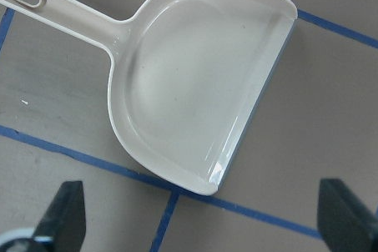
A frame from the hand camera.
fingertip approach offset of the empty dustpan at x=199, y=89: 0.28 meters
